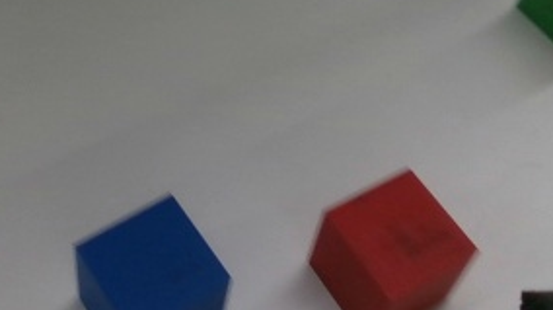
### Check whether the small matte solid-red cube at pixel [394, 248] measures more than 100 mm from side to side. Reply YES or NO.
NO

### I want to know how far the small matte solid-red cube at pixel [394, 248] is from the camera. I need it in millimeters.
about 367 mm

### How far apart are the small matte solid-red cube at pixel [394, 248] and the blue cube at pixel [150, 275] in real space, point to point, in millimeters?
about 101 mm

